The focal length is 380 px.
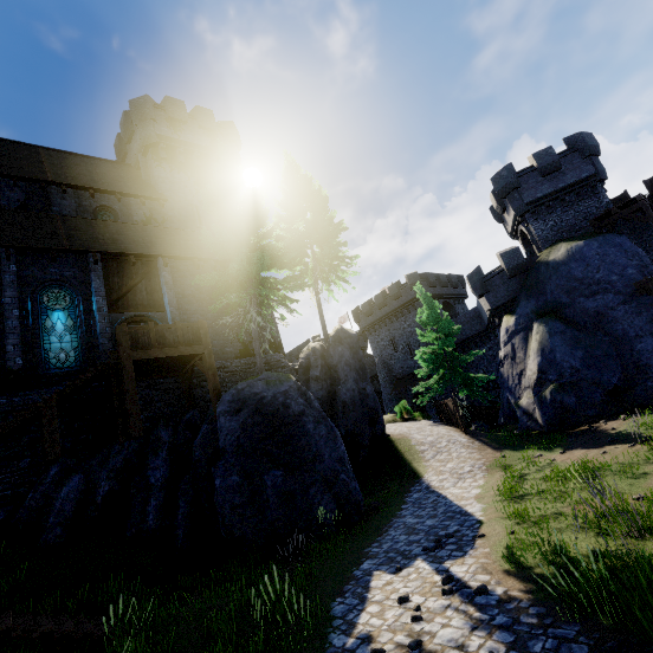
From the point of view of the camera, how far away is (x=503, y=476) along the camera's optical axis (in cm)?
1358

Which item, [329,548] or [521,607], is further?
[329,548]

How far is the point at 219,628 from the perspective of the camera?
27.2ft

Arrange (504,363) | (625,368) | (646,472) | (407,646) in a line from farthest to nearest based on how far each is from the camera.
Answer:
(504,363) → (625,368) → (646,472) → (407,646)

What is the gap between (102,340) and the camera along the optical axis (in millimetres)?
15876

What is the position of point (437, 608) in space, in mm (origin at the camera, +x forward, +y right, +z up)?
(6840, 1953, -4979)

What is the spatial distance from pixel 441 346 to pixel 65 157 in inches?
1095

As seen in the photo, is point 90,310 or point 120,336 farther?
point 90,310

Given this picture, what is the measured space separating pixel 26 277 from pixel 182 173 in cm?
1392

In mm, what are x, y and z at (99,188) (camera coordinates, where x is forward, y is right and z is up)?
(21420, -12943, 7894)

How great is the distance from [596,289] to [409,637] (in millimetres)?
21770

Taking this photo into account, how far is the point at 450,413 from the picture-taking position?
2387cm

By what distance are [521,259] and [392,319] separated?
22045 millimetres

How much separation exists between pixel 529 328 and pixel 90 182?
2794 centimetres

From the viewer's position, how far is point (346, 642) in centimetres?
668

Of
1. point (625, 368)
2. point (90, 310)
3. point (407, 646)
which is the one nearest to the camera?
point (407, 646)

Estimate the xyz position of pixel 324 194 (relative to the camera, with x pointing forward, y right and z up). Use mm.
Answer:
(24011, -126, 8480)

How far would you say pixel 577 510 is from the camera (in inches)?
327

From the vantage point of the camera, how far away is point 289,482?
1373 cm

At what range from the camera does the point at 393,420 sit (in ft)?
102

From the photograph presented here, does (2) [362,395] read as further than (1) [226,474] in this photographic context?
Yes

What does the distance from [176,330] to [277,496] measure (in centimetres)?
735

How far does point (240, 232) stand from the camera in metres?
17.2
